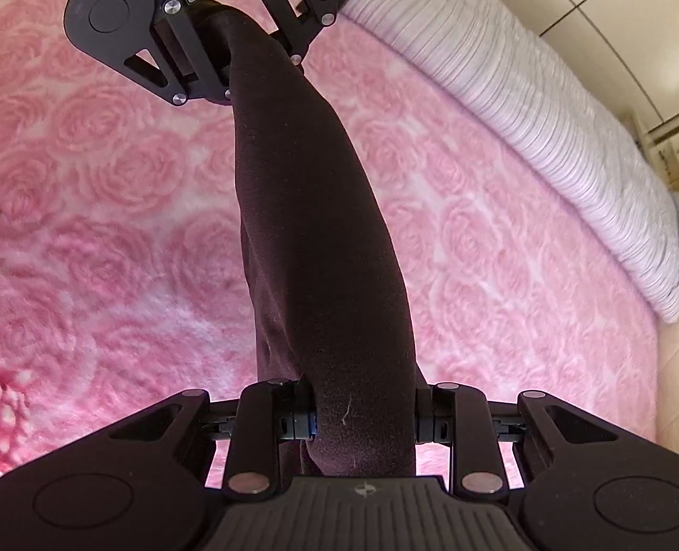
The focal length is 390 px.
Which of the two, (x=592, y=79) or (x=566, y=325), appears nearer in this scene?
(x=566, y=325)

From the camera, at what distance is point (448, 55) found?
688mm

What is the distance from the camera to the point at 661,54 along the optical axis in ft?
4.140

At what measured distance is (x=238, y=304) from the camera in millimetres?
395

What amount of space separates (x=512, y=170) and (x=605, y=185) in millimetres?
268

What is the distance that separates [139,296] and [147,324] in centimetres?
2.9

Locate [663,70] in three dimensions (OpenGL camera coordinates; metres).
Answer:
(1.658, 1.085, -1.316)

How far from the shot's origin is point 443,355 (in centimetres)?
52.5

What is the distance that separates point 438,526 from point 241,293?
1.223ft

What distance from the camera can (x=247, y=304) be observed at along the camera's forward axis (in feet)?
1.313

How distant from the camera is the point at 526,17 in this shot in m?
1.487

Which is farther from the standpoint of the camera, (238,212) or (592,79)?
(592,79)

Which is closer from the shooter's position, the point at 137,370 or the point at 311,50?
the point at 137,370

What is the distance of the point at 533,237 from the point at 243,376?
636mm

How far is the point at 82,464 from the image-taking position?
5.5 cm

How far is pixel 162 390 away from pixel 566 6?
214.2cm

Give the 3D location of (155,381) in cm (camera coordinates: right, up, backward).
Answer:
(-17.2, -9.8, -33.0)

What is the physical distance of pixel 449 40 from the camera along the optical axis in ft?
2.223

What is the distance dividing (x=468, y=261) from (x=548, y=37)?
1.703m

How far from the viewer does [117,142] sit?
384 millimetres

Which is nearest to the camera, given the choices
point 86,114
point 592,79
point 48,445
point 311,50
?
point 48,445

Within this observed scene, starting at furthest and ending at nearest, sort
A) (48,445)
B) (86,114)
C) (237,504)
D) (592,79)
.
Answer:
(592,79)
(86,114)
(48,445)
(237,504)

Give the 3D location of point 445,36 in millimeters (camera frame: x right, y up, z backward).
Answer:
(207, 488, -676)
